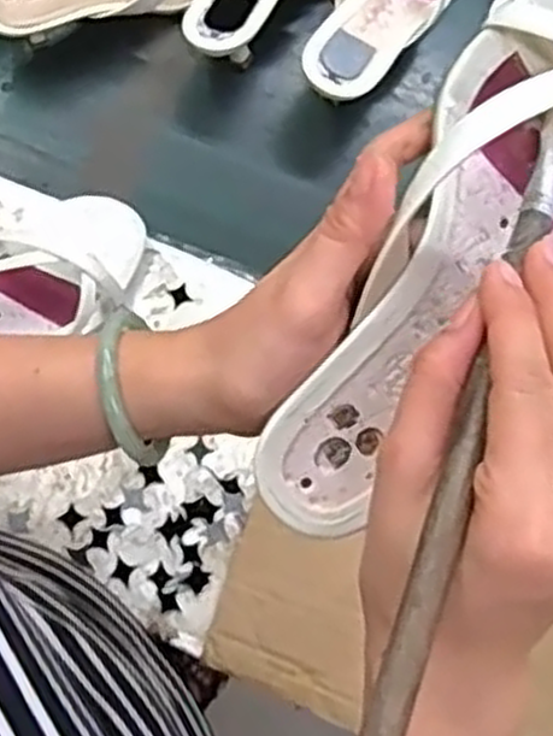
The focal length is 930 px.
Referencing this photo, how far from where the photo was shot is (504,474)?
10.51 inches

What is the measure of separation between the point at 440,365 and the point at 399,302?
0.047 meters

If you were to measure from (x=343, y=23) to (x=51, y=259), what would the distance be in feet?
0.888

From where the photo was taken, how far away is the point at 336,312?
32.2cm

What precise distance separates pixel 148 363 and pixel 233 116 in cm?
39.1

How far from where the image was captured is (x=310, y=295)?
12.46 inches

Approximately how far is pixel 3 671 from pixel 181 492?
1.090 feet

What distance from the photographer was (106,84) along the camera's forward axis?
0.678m

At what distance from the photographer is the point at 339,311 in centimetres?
32.2

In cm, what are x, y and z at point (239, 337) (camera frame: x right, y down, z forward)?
(-1.3, -1.1, 32.9)

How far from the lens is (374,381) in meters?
0.343

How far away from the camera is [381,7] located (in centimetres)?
66.9

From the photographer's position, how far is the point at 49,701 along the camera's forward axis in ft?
0.957

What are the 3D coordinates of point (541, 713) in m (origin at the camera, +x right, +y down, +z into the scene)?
(0.154, 0.199, 0.610)

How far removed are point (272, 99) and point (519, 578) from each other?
50.2cm

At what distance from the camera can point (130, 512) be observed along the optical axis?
1.996 ft

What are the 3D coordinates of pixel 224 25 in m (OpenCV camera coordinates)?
(-0.036, -0.241, 0.629)
